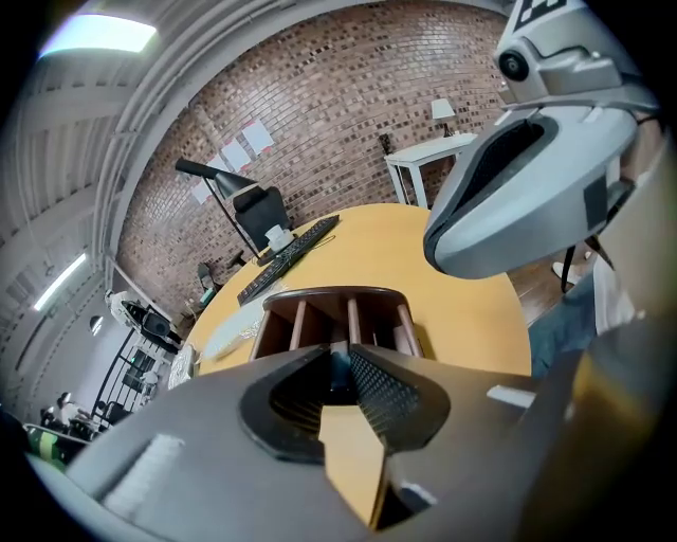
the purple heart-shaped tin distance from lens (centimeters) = Can't see any purple heart-shaped tin
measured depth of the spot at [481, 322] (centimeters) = 15.1
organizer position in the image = [318, 312]
